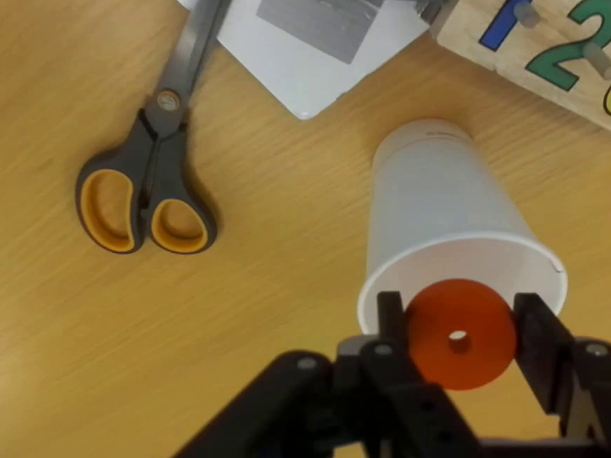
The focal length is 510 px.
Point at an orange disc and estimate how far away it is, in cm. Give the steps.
Position in the image: (462, 370)
Opposite edges: (457, 279), (465, 390)
Size in the image = √((465 − 457)² + (390 − 279)²) = 111 px
Physical size ≈ 3.8 cm
Depth = focal length × physical size ÷ size in the image = 510 × 3.8 ÷ 111 = 17.5 cm
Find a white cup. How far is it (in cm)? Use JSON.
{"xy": [435, 188], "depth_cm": 21.1}
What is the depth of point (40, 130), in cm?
26.7
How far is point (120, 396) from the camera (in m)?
0.452
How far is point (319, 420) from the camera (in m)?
0.115
